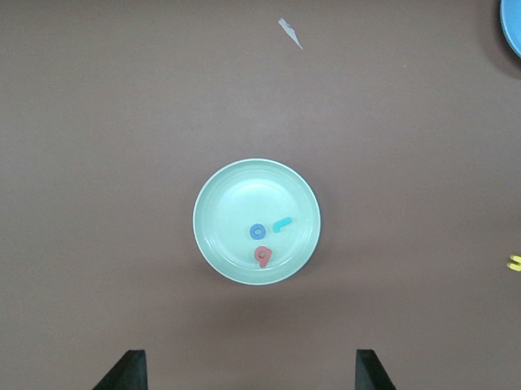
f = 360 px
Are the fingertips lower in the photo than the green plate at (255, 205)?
Yes.
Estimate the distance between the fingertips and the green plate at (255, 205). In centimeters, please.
41.4 centimetres.
